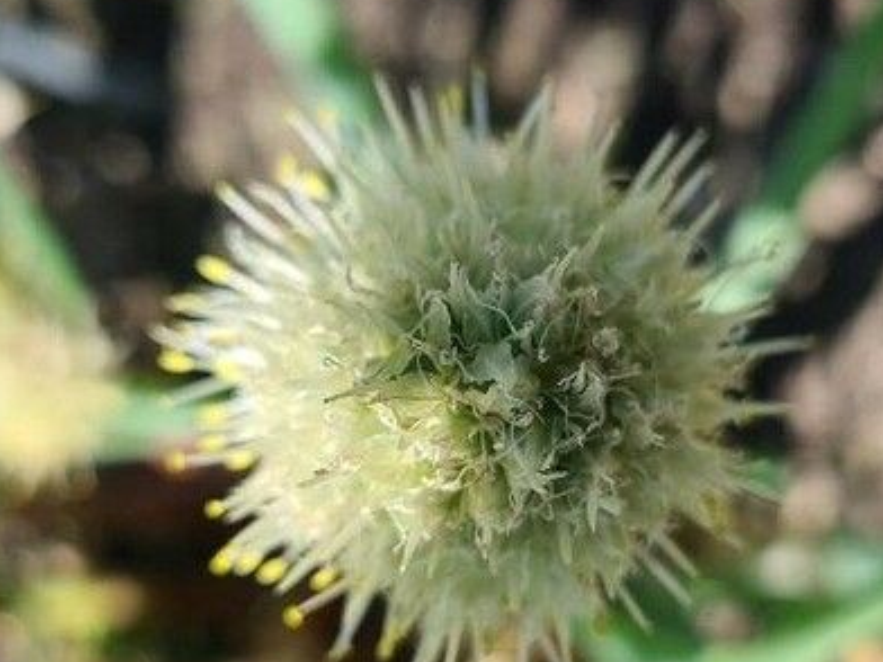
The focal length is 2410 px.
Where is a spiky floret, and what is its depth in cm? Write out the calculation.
Location: (460, 377)
Edge pixels: (203, 260), (717, 507)
Apparent size = √((717 − 203)² + (507 − 260)²) = 570 px
Physical size ≈ 4.5 cm
Distance = focal length × physical size / apparent size = 2410 × 4.5 / 570 = 19.0 cm
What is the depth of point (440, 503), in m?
0.187
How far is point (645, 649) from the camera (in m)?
0.212
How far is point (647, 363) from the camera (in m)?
0.191
